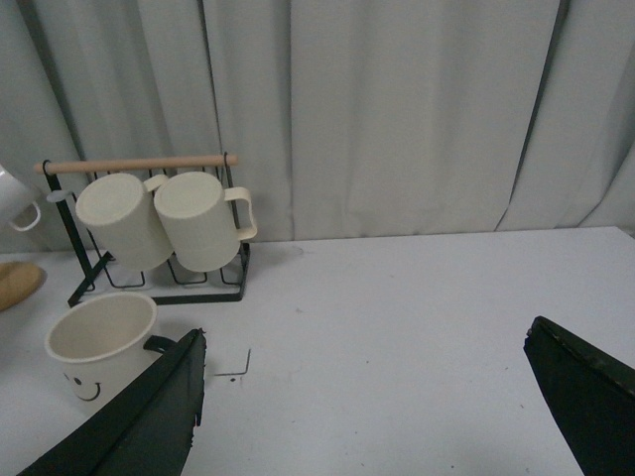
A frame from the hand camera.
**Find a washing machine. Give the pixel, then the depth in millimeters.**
The camera can't see the washing machine from here.

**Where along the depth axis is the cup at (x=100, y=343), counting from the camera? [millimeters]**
392 millimetres

